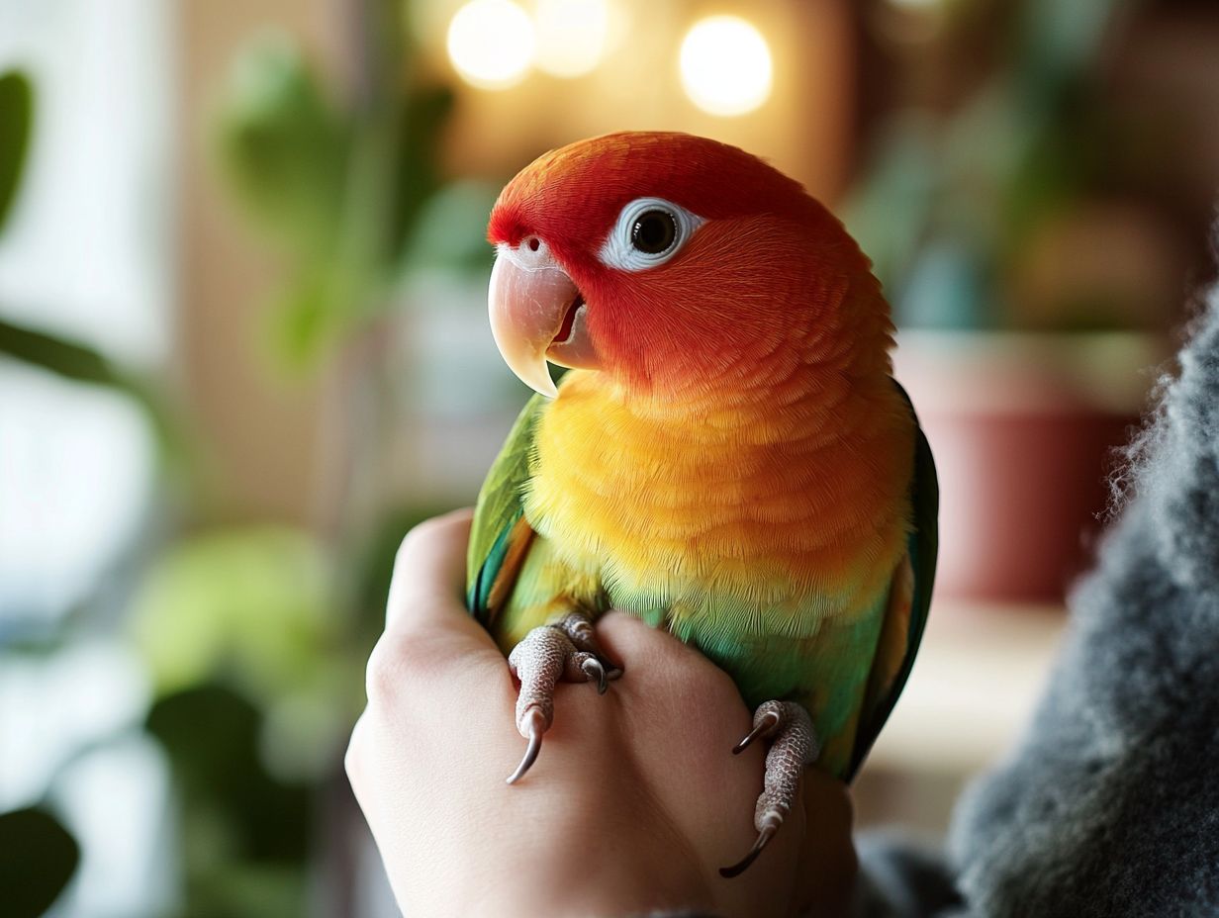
Query: Kindly provide the distance between the parrot at [704, 449] and point [703, 532]. In m, please. Leave out the unit.
Result: 0.016
Query: Please verify whether the lens is less than 0.1 m from the parrot. Answer yes or no.
Result: No.
Query: Report the point-to-point distance between point [0, 200] and point [599, 176]. In m, please. Leave out the unit.
Result: 0.158
Query: camera distance: point [0, 200] less than point [599, 176]? Answer yes or no.
Result: No.
Query: Say the depth of point [703, 532]. In m, please. Leave out the unit.
Result: 0.278
Query: How far away from the viewer does point [409, 648] sit (m)? Leave out the unit.
Result: 0.273
